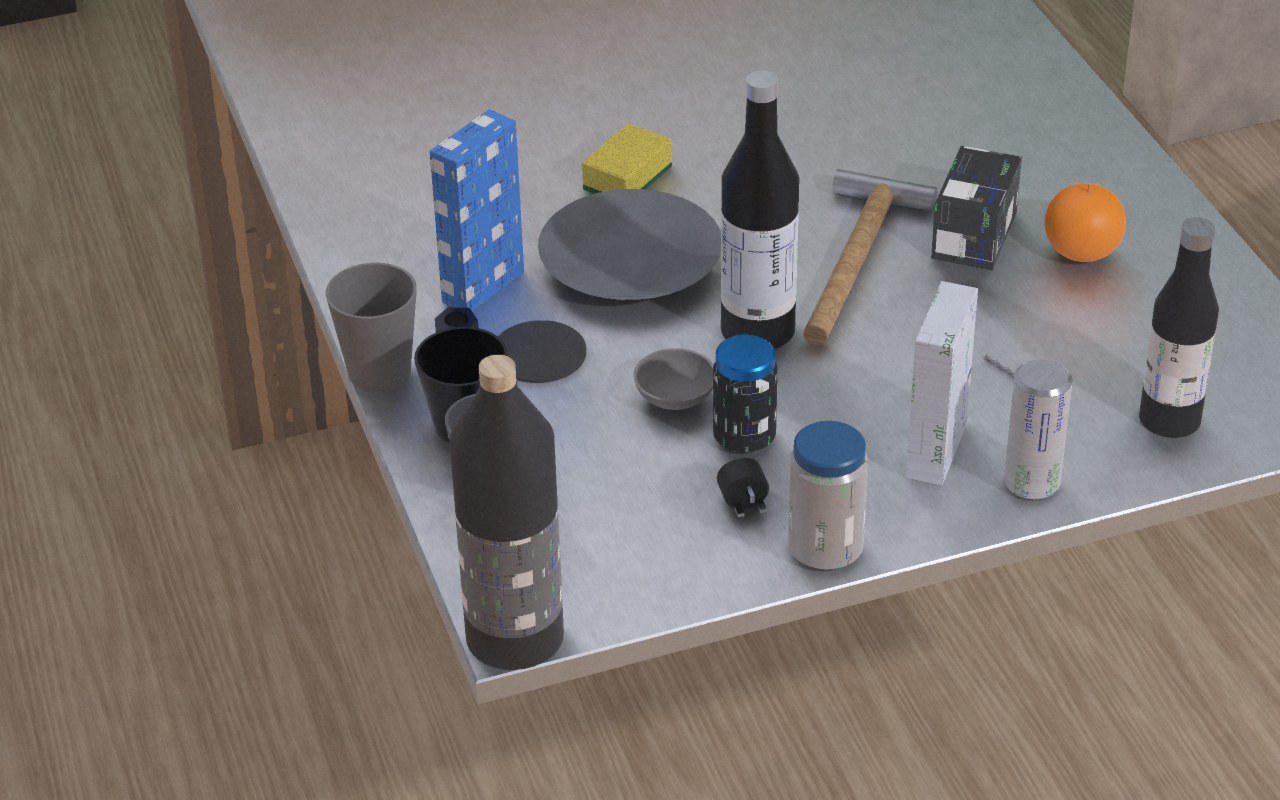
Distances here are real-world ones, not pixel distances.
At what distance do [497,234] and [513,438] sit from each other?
1.850ft

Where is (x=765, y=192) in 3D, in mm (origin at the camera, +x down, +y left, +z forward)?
(-200, -121, 2542)

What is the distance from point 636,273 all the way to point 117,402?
4.727 feet

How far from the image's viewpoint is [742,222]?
256.6cm

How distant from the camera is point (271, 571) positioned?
12.069ft

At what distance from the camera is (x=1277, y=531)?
3.708 m

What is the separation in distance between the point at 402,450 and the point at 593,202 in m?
0.417

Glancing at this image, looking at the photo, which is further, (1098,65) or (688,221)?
(1098,65)

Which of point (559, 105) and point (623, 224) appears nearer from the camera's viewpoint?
point (623, 224)

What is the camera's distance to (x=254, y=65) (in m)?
3.082

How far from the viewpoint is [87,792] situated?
132.81 inches

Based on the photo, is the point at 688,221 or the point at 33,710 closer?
the point at 688,221

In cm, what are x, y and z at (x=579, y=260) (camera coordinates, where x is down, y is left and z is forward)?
(-14.7, 6.4, 277.8)

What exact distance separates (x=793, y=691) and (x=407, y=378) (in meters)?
1.038

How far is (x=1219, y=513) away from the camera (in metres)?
3.738

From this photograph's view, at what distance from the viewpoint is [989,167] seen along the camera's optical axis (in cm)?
277.5

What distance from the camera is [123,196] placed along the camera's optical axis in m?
4.367
